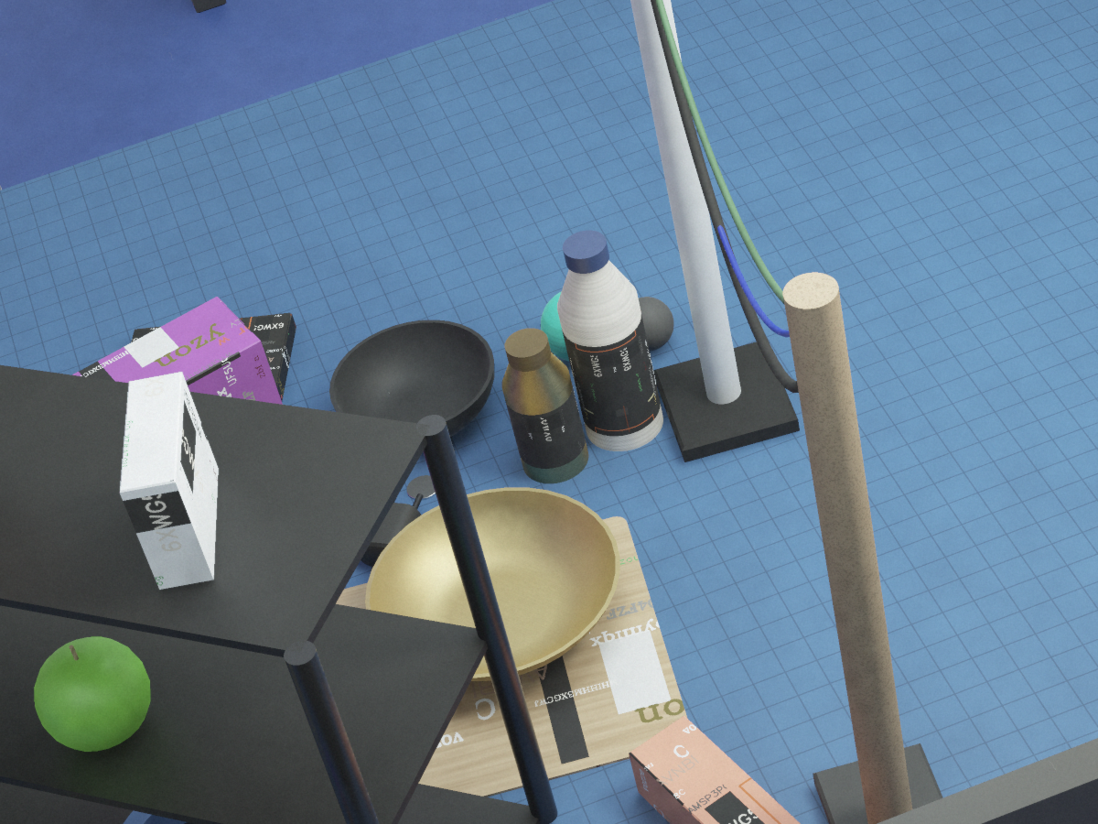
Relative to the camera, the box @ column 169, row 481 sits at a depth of 128 cm.
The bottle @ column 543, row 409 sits 177 cm from the camera.
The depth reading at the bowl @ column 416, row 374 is 192 cm.
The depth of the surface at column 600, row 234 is 174 cm.
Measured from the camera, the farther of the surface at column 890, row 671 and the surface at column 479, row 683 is the surface at column 479, row 683.
